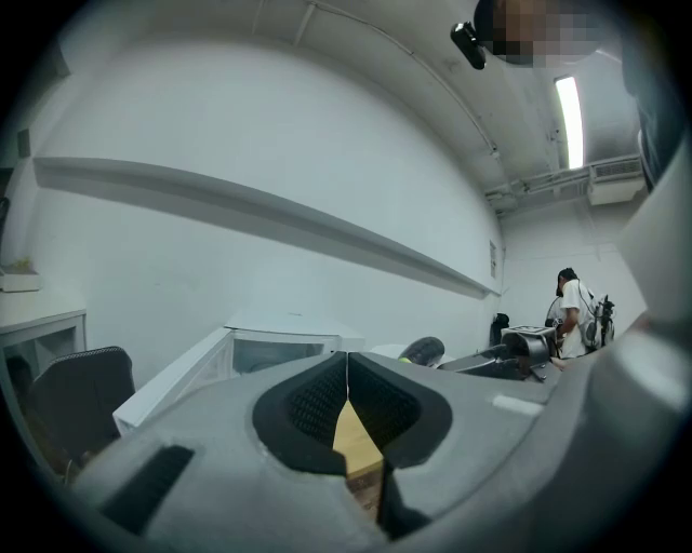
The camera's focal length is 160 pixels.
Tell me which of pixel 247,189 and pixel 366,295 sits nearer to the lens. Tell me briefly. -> Pixel 247,189.
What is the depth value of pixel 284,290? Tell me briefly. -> 0.755 m, roughly.
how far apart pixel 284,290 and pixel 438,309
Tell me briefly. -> About 1.320 m, straight-line.
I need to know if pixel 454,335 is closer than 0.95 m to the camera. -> No
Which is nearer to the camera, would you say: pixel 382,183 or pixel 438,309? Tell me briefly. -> That's pixel 382,183.
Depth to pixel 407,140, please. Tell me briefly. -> It's roughly 1.083 m from the lens.
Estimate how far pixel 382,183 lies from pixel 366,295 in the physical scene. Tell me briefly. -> 0.692 m
